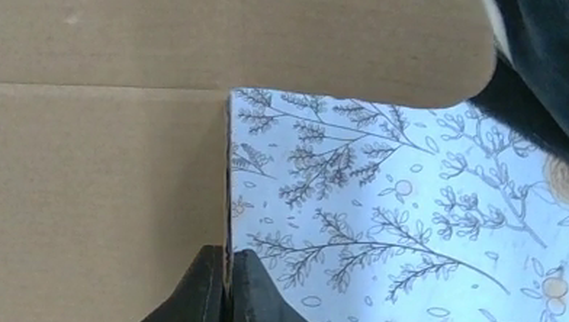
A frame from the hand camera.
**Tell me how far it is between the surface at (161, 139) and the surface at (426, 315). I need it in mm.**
230

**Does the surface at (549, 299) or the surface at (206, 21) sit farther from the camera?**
surface at (549, 299)

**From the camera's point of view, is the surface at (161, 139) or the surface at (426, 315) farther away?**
surface at (426, 315)

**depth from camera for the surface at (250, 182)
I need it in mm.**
361

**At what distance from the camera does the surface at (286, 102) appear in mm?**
377

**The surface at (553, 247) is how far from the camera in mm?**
348

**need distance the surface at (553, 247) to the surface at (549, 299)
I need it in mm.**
28

